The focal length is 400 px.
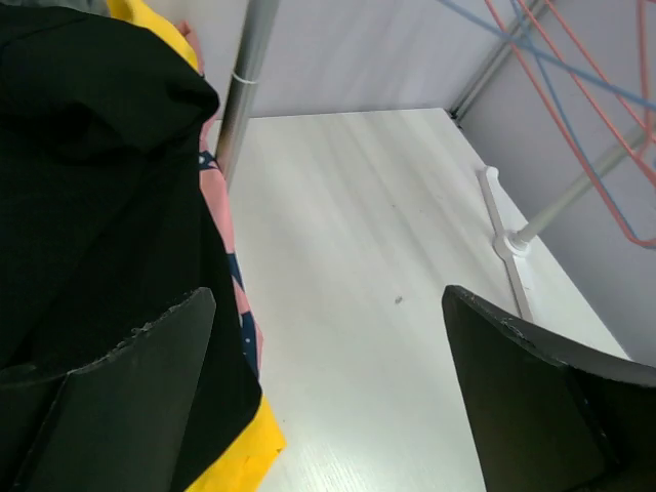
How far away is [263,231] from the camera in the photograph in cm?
56.1

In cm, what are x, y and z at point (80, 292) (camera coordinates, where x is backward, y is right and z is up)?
(-26.0, -16.5, -2.9)

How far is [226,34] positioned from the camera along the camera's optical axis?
532 millimetres

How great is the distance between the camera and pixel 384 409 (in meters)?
0.483

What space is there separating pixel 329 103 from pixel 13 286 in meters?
0.610

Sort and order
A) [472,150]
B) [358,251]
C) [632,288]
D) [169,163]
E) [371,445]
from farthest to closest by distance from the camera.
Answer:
[472,150]
[632,288]
[358,251]
[371,445]
[169,163]

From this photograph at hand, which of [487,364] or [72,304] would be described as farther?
[72,304]

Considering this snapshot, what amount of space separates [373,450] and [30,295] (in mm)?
374

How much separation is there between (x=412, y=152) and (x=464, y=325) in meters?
0.698

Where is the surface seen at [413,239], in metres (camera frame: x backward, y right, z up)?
(-0.653, 0.137, 0.015)

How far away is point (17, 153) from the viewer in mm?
275

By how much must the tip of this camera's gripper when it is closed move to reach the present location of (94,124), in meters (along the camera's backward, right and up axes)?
(-0.094, -0.144, 0.094)

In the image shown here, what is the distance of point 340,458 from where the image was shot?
0.435m

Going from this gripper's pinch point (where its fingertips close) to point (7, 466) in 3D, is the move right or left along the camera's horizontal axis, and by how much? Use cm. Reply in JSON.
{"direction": "left", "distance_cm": 4.6}

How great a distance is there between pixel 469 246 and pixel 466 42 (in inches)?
15.87

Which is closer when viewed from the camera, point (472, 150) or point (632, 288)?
point (632, 288)

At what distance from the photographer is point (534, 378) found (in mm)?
83

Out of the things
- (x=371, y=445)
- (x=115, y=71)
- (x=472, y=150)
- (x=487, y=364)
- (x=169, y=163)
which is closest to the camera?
(x=487, y=364)

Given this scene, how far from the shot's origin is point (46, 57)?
0.240 meters

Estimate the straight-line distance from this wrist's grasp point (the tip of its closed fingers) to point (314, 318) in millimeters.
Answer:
374

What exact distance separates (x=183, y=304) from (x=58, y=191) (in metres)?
0.214

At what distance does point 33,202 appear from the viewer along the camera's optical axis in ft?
0.868

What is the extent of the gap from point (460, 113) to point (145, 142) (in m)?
0.843

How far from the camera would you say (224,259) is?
1.096 feet

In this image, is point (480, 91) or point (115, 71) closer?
point (115, 71)

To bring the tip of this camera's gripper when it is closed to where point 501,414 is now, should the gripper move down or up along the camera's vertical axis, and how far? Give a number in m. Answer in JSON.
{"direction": "down", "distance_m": 0.024}

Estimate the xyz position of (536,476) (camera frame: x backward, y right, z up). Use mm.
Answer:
(-83, 44, -48)
